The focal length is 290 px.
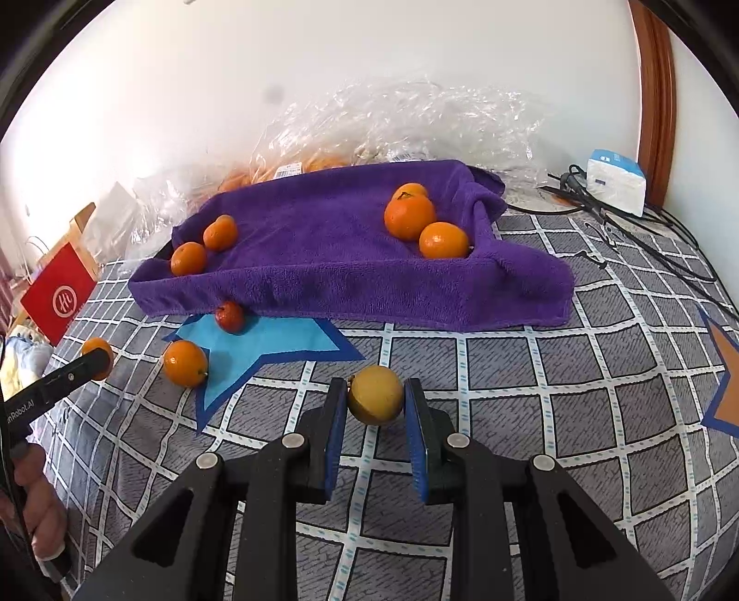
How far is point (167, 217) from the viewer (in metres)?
0.346

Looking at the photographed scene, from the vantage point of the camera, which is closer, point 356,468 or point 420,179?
point 356,468

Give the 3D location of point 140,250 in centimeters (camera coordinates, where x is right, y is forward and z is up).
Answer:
(-37.4, 33.0, 10.2)

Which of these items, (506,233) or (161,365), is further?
(506,233)

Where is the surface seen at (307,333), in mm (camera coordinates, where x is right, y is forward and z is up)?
(-43, 180, -12)

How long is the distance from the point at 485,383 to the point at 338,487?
0.087 m

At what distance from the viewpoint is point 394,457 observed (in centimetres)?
11.6

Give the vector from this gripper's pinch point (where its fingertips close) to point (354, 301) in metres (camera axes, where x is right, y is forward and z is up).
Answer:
(-0.014, 0.043, 0.045)

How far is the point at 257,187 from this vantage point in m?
0.332

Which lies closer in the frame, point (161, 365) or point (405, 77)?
point (161, 365)

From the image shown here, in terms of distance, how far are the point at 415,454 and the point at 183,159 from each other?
2.338ft

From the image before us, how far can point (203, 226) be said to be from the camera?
0.307m

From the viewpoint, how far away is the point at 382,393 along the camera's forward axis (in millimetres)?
109

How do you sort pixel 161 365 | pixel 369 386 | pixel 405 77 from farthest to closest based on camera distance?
pixel 405 77, pixel 161 365, pixel 369 386

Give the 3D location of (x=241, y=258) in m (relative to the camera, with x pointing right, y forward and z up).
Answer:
(-0.131, 0.254, 0.055)

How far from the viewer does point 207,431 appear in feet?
0.443

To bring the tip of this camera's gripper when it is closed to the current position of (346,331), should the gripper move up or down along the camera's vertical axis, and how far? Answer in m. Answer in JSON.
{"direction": "up", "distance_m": 0.026}

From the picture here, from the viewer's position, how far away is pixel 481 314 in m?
0.156

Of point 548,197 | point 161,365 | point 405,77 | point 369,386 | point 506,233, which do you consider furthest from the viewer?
point 405,77

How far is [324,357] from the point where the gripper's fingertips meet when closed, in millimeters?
48

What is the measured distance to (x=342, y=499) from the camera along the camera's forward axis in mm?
104

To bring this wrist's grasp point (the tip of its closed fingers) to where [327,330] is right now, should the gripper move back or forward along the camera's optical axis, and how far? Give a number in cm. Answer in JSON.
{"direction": "forward", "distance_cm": 4.9}

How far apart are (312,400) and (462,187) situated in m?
0.212

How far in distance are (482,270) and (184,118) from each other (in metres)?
0.663

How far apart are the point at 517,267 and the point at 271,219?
0.273m

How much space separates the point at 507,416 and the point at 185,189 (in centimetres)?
50.7

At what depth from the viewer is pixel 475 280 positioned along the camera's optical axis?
0.148 m
